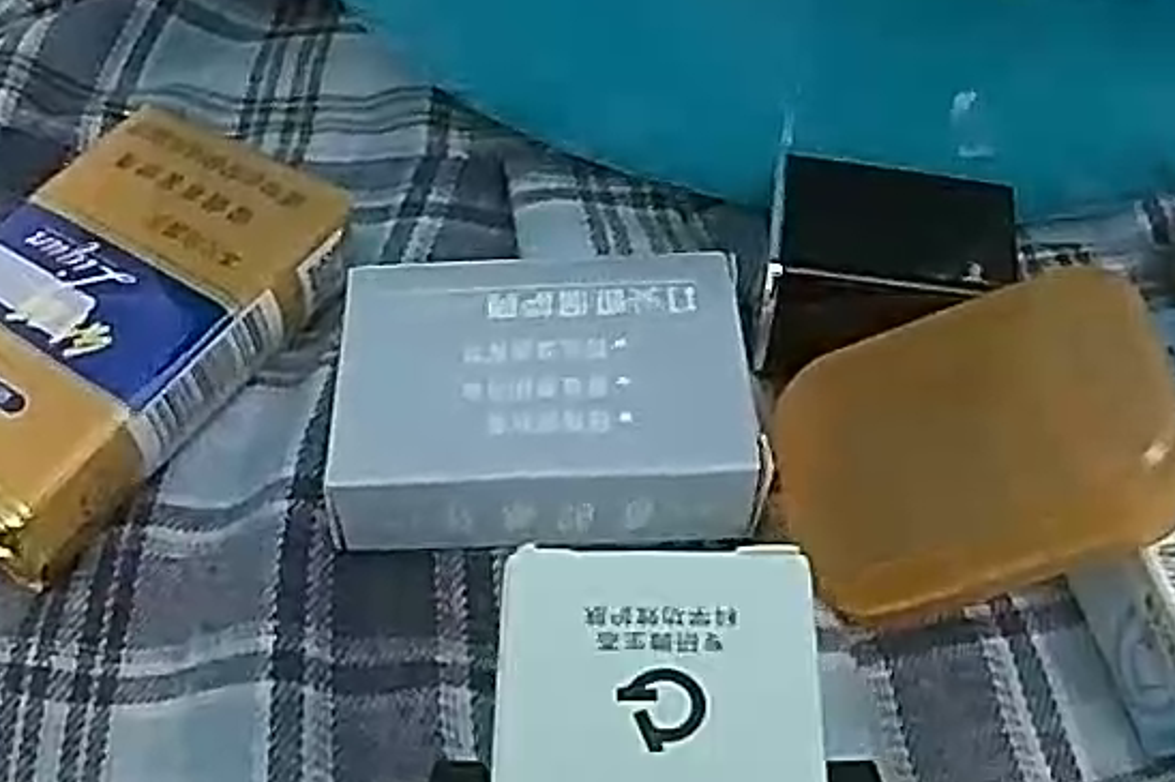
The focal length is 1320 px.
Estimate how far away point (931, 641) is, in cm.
19.2
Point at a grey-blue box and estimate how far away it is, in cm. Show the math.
Pixel: (539, 408)
Endpoints: (332, 411), (754, 396)
Size in the image = sqrt((754 - 332)**2 + (411 - 396)**2) = 422 px
Real size ~ 6.3 cm
Distance from the camera = focal length * real size / size in the image = 1320 * 6.3 / 422 = 19.7 cm
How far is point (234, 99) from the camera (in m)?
0.277
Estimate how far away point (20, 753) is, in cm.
17.1
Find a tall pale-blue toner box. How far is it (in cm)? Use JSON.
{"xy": [657, 665], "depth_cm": 11.1}
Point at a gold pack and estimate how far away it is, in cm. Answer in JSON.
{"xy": [88, 343], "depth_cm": 19.6}
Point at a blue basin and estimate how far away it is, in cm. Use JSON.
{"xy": [871, 43], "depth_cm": 19.0}
